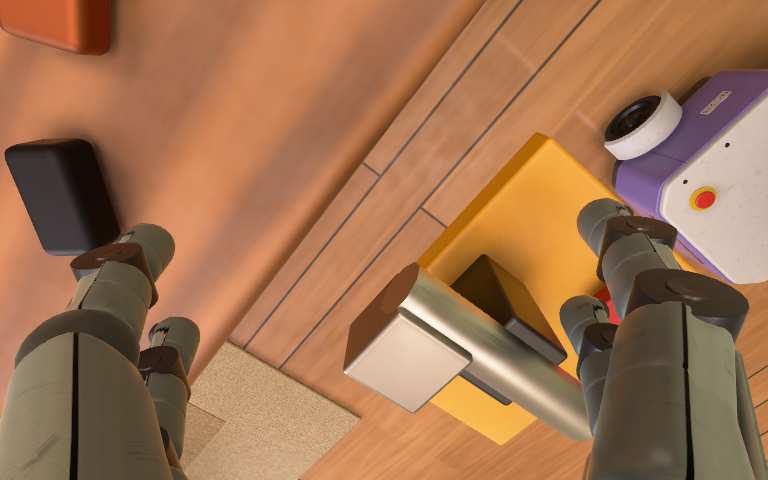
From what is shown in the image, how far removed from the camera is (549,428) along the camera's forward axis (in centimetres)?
131.5

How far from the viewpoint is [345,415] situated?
129.3 centimetres

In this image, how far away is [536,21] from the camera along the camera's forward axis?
0.832m

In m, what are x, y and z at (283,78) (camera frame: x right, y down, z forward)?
(-0.046, -0.074, 0.178)

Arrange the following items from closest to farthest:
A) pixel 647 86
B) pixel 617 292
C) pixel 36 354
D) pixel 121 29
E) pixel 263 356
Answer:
pixel 36 354 → pixel 617 292 → pixel 121 29 → pixel 647 86 → pixel 263 356

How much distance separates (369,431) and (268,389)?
38.0 centimetres

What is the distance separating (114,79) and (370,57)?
120mm

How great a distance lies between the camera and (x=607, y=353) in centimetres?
11.1

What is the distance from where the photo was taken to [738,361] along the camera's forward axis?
2.60 inches

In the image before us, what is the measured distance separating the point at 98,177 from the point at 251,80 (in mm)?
92

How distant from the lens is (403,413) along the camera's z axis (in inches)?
51.19

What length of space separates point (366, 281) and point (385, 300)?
96.5cm

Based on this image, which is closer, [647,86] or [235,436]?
[647,86]

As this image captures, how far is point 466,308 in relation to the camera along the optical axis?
0.134 meters

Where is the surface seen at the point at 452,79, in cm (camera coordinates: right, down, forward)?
(15.6, -36.6, 88.1)

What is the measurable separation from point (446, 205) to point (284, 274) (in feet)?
1.610

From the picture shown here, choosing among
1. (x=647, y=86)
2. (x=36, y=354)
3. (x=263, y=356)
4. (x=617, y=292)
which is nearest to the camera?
(x=36, y=354)

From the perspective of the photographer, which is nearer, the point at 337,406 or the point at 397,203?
the point at 397,203

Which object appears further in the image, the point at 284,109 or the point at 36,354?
the point at 284,109

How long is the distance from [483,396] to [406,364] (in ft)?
0.393

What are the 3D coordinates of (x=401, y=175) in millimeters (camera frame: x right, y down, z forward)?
(44, -163, 973)

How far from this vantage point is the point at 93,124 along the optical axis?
0.188 metres

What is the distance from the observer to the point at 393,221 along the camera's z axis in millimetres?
1023
